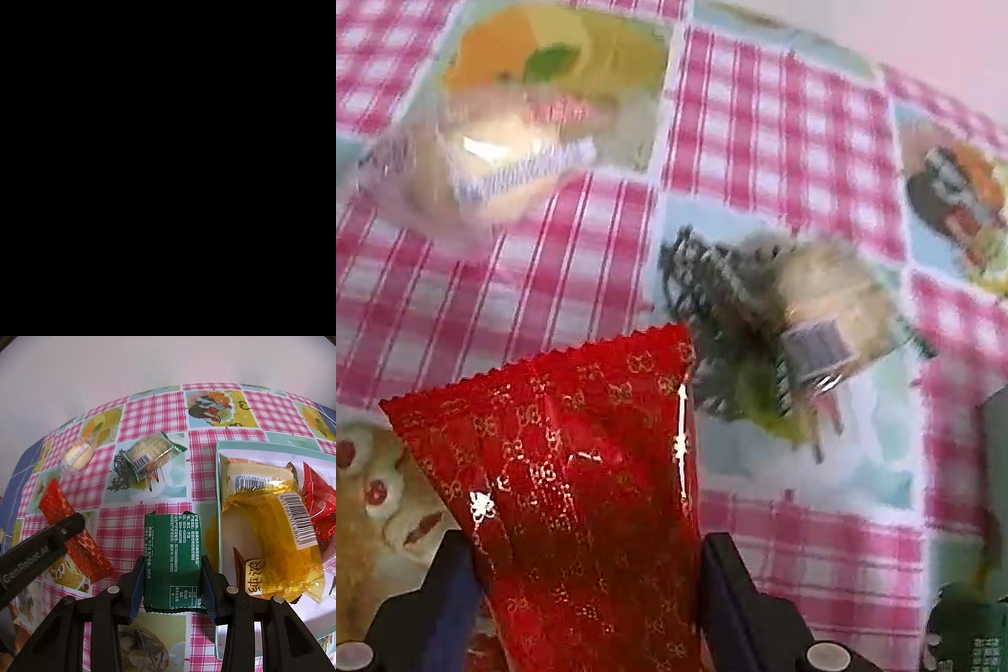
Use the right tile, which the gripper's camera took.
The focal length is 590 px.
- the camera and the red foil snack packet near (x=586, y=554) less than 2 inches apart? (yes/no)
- No
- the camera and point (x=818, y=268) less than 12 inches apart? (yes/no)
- Yes
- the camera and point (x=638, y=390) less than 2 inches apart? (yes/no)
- No
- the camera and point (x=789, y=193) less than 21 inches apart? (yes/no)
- Yes
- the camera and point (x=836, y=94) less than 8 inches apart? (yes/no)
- No
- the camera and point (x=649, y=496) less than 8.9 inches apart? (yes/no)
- Yes
